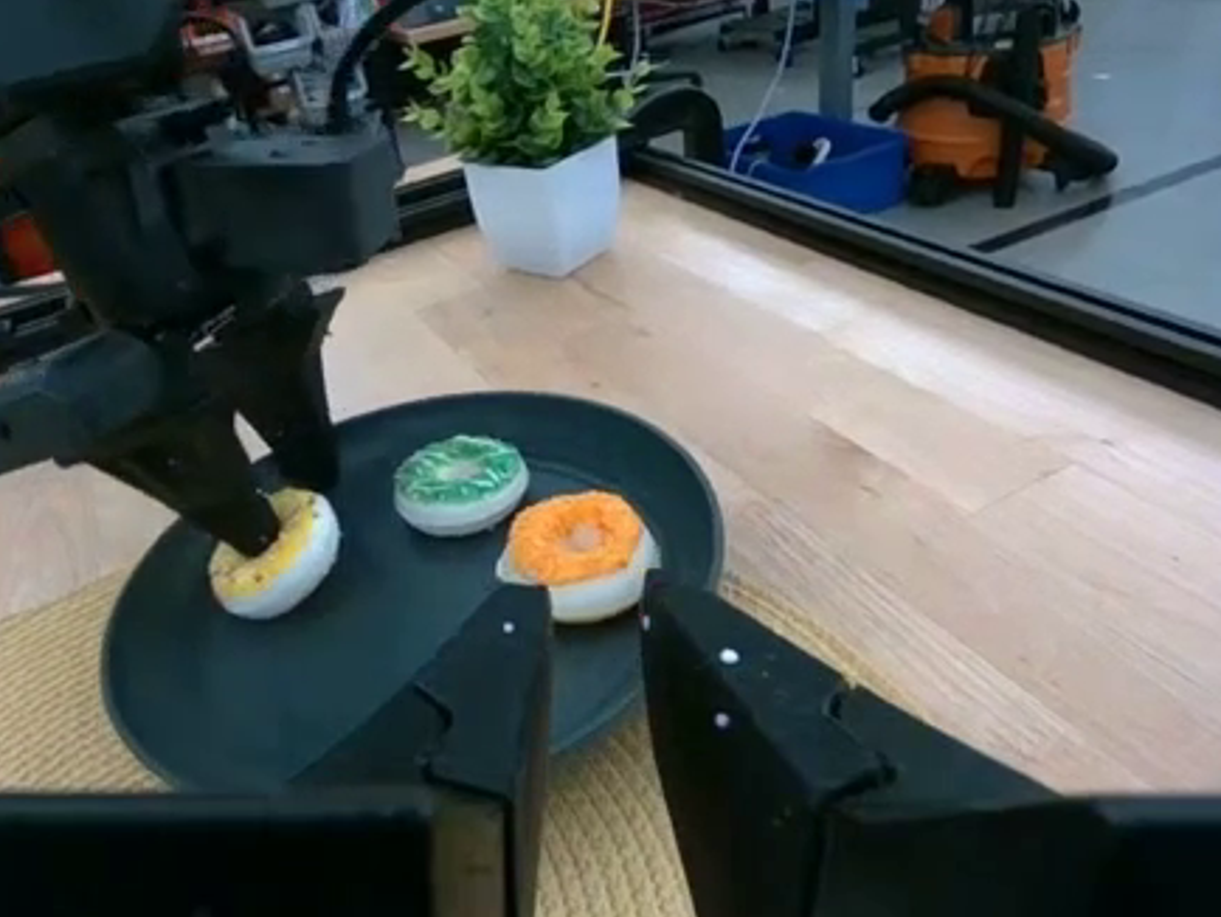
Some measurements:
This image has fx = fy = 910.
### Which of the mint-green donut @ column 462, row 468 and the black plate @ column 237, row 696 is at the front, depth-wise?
the black plate

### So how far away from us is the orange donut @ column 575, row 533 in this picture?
286 millimeters

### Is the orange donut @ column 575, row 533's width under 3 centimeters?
no

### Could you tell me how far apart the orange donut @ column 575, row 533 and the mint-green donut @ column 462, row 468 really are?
62 millimeters

